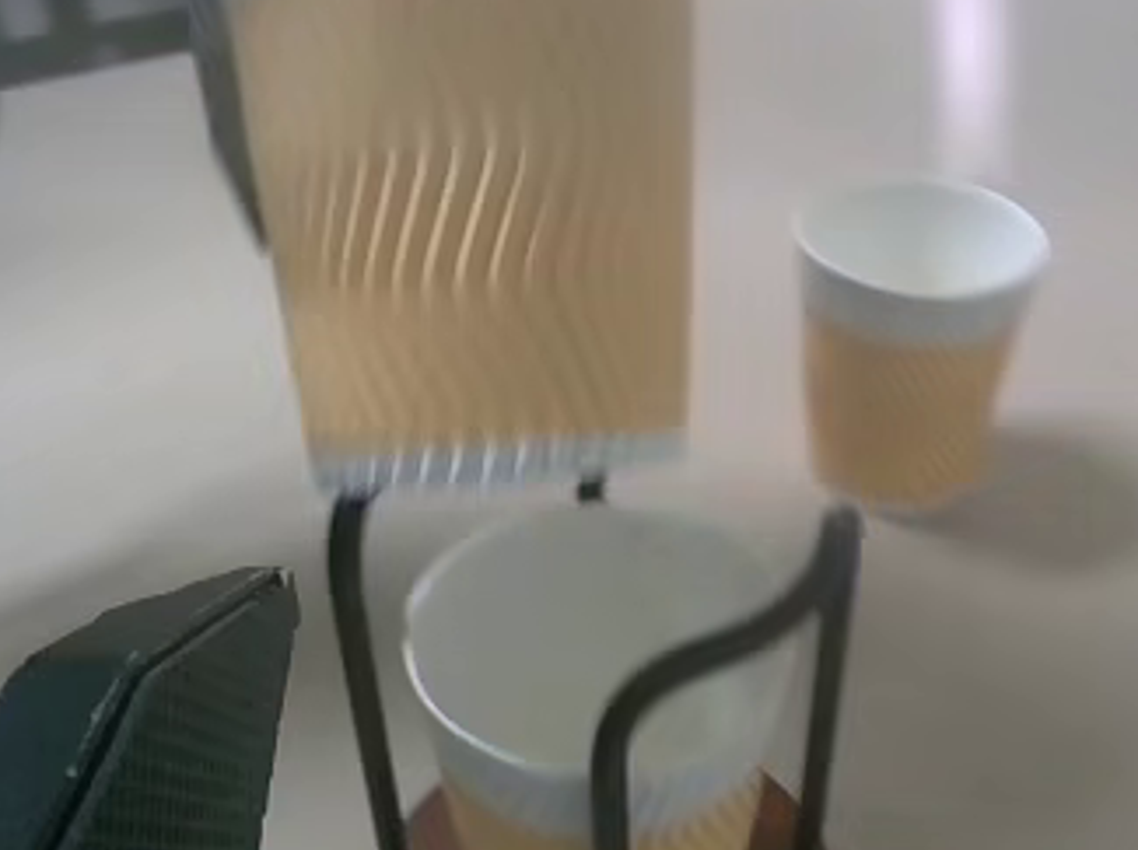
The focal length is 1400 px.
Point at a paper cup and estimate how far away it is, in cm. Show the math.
Pixel: (922, 271)
Opposite edges: (807, 346), (1013, 346)
Apparent size = 1013 − 807 = 206 px
Physical size ≈ 5.8 cm
Depth = focal length × physical size ÷ apparent size = 1400 × 5.8 ÷ 206 = 39.4 cm
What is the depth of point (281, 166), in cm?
19.7
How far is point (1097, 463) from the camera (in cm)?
44.7
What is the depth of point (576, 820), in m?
0.233
